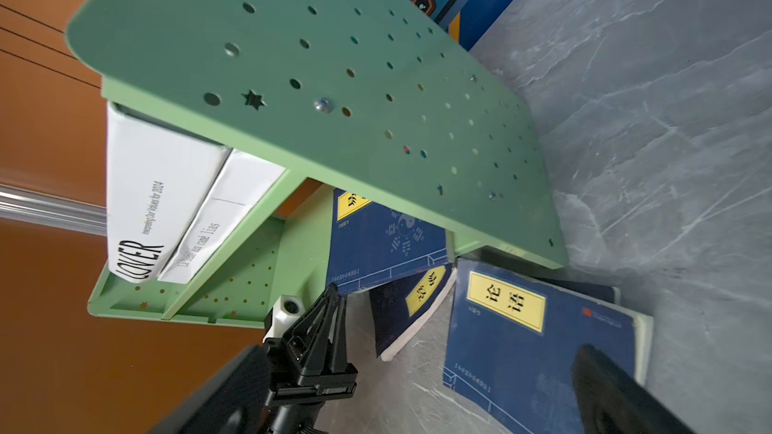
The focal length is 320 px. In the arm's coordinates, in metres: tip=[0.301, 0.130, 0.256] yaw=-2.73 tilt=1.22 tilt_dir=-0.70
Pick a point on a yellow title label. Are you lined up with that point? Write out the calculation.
Yellow title label: pixel (508, 299)
Going straight down, the gripper lands at: (671, 368)
Error right in the picture ≈ -0.117 m
Error up in the picture ≈ 0.061 m
Picture right, in the arm's axes = (cos(yaw), sin(yaw)) = (cos(-2.73), sin(-2.73)) = (-0.916, -0.400)
Picture up, in the arm's axes = (-sin(yaw), cos(yaw)) = (0.400, -0.916)
Move = error right × picture right + error up × picture up = -0.117 × (-0.916, -0.400) + 0.061 × (0.400, -0.916) = (0.132, -0.009) m
Goal = tip + move = (0.301, 0.130) + (0.132, -0.009) = (0.433, 0.121) m
Length of the move = √(0.132² + (-0.009)²) = 0.132 m
Lined up (within 0.02 m)? 0.132 ≥ 0.02, so no
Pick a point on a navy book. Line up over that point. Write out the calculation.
Navy book: pixel (383, 245)
Going straight down, the gripper lands at: (671, 368)
Error right in the picture ≈ -0.172 m
Error up in the picture ≈ 0.105 m
Picture right, in the arm's axes = (cos(yaw), sin(yaw)) = (cos(-2.73), sin(-2.73)) = (-0.916, -0.400)
Picture up, in the arm's axes = (-sin(yaw), cos(yaw)) = (0.400, -0.916)
Move = error right × picture right + error up × picture up = -0.172 × (-0.916, -0.400) + 0.105 × (0.400, -0.916) = (0.200, -0.027) m
Goal = tip + move = (0.301, 0.130) + (0.200, -0.027) = (0.501, 0.103) m
Length of the move = √(0.200² + (-0.027)²) = 0.202 m
Already lined up (within 0.02 m)? 0.202 ≥ 0.02, so no
